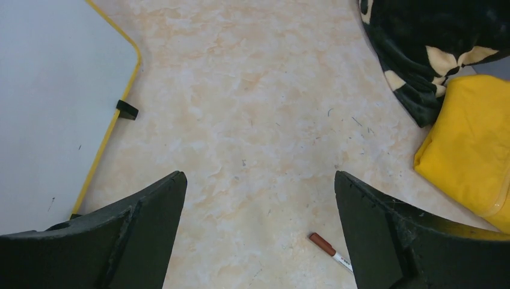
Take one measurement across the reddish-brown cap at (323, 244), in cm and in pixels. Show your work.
Actual size ~ 4.3 cm
Opposite edges: (311, 234), (335, 254)
Size in pixels = sqrt((335 - 311)**2 + (254 - 234)**2) = 31 px
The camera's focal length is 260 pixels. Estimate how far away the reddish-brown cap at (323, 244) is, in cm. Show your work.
Distance from the camera = focal length * actual size / size in pixels = 260 * 4.3 / 31 = 36.1 cm
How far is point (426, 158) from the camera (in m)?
0.444
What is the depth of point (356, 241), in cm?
10.9
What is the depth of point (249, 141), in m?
0.413
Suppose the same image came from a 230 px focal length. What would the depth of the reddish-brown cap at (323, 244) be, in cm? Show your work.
Distance from the camera = focal length * actual size / size in pixels = 230 * 4.3 / 31 = 31.9 cm
